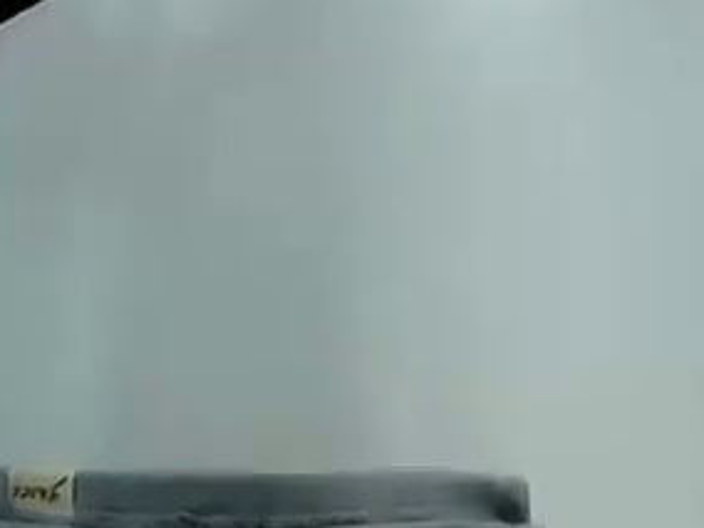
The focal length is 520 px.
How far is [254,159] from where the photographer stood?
0.702 ft

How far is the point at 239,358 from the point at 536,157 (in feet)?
0.433

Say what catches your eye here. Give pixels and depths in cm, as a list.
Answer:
- desk (501, 219): 18.2 cm

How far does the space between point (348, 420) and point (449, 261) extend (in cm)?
6.3

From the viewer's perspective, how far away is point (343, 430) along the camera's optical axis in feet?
0.507

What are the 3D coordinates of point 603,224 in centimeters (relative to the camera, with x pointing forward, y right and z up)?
(17.5, 8.9, 1.7)

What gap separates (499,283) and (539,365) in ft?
0.102

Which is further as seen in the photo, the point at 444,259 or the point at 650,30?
the point at 650,30

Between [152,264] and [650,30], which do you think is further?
[650,30]

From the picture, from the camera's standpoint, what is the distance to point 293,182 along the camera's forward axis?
204mm

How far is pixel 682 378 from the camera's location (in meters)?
0.143

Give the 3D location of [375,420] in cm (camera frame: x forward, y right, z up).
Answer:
(15.4, 0.7, -4.7)

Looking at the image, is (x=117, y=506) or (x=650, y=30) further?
(x=650, y=30)

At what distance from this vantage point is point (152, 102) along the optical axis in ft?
0.819

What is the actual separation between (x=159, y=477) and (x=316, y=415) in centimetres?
5.9

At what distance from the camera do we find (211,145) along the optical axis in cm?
22.4

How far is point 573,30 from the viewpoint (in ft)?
0.759

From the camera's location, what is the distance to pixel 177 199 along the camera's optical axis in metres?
0.211
